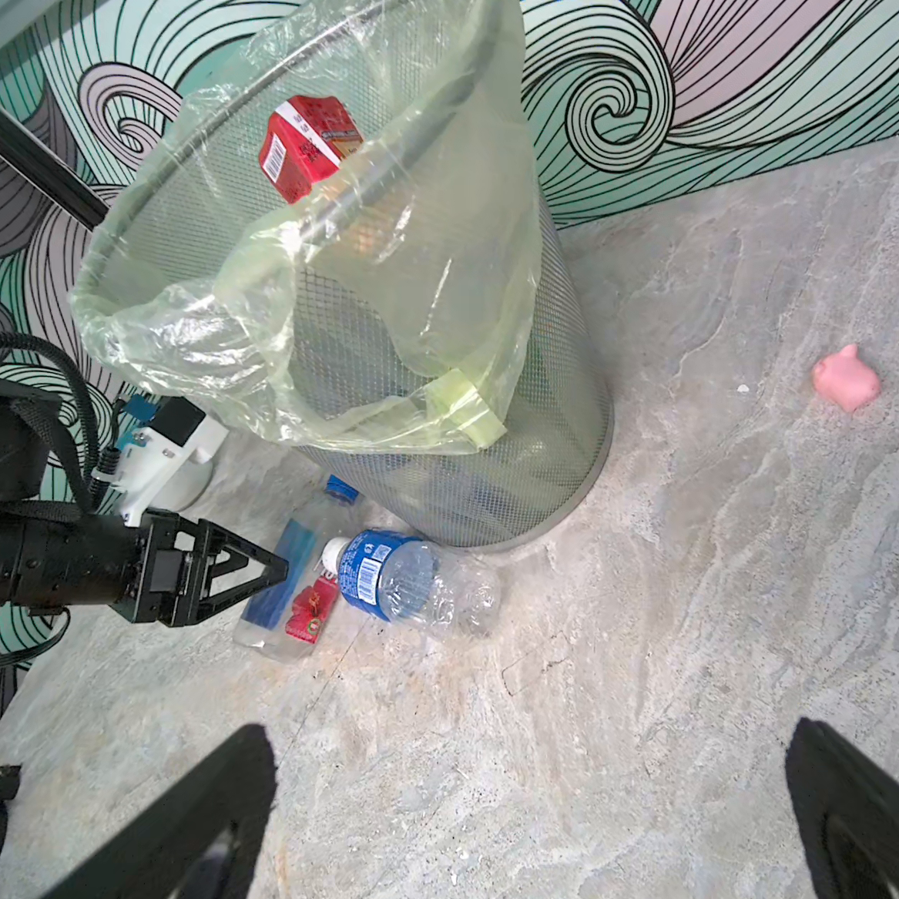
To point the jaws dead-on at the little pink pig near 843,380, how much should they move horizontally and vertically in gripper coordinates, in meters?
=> The gripper should go 0.219 meters right and 0.030 meters down.
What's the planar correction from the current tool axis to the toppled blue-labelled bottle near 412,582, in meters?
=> You'd move 0.081 meters left and 0.162 meters down.
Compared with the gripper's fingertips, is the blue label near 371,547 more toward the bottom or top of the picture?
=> The blue label near 371,547 is closer to the top edge than the gripper's fingertips.
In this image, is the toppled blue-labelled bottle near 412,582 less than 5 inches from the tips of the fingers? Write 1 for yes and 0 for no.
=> 0
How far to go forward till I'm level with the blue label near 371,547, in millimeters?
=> 267 millimeters along the approach axis.
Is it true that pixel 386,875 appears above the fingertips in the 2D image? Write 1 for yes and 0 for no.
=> 0.
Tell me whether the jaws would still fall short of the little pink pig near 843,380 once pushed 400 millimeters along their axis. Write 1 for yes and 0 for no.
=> 0
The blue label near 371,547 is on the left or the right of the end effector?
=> Left, as far as I can tell.
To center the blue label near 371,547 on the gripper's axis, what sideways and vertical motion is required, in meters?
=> The in-plane displacement from the gripper axis to the blue label near 371,547 amounts to 0.116 meters left and 0.152 meters down.
